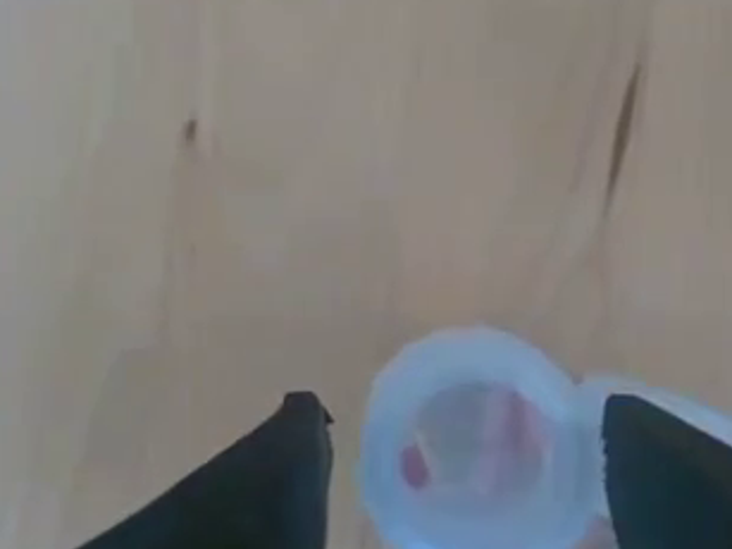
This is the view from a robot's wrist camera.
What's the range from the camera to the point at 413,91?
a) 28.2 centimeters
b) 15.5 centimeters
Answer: b)
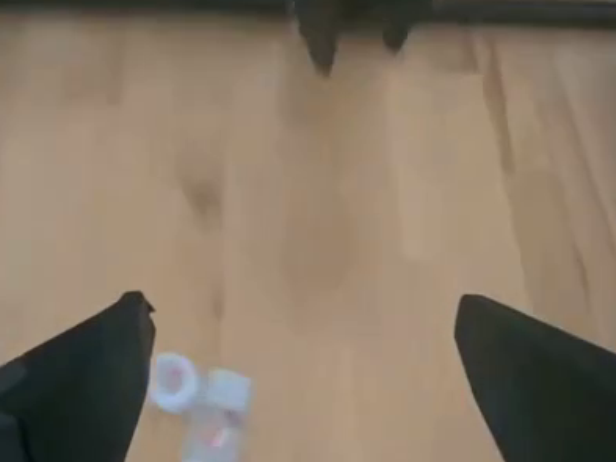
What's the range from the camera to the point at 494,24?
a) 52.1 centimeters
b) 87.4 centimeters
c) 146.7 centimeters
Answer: a)
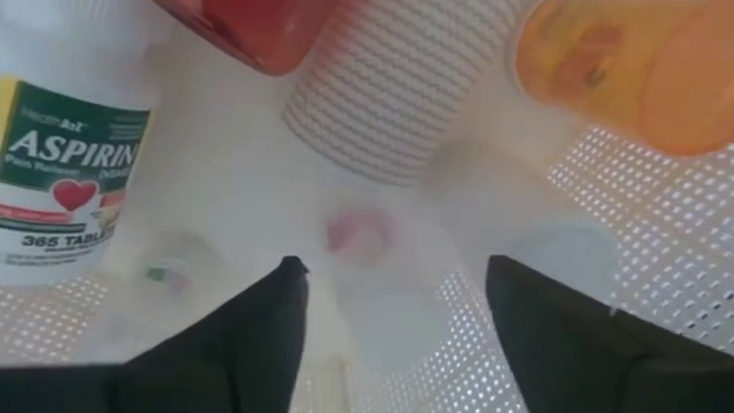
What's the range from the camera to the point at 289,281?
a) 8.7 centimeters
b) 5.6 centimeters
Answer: a)
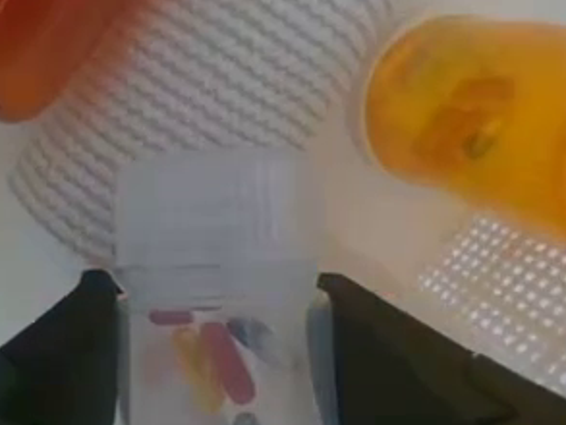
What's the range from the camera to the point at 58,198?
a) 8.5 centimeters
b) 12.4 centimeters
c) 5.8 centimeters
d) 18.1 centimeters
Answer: b)
